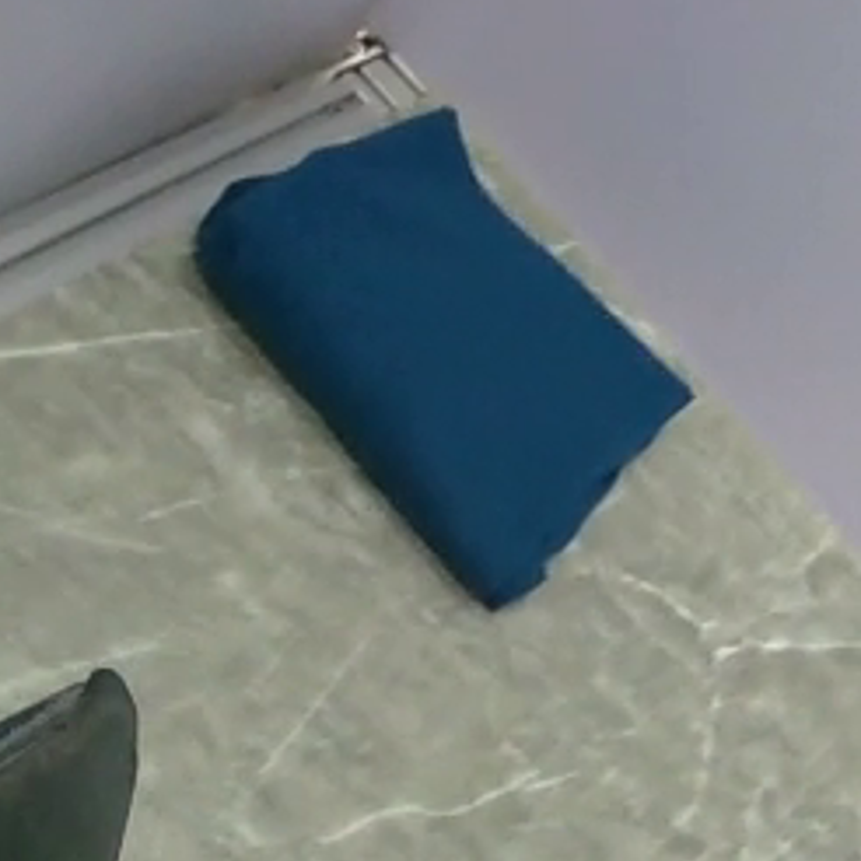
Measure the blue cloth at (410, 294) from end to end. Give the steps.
True size ≈ 20.0 cm
Edge pixels: (301, 165), (593, 510)
Apparent size = √((593 - 301)² + (510 - 165)²) = 452 px
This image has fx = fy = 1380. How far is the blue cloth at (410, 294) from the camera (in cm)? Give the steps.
Distance = focal length × true size / apparent size = 1380 × 20.0 / 452 = 61.1 cm
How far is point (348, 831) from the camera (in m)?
0.509
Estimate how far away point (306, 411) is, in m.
0.594
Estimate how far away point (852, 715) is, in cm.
74.0
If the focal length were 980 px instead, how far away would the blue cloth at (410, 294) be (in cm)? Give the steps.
Distance = focal length × true size / apparent size = 980 × 20.0 / 452 = 43.4 cm
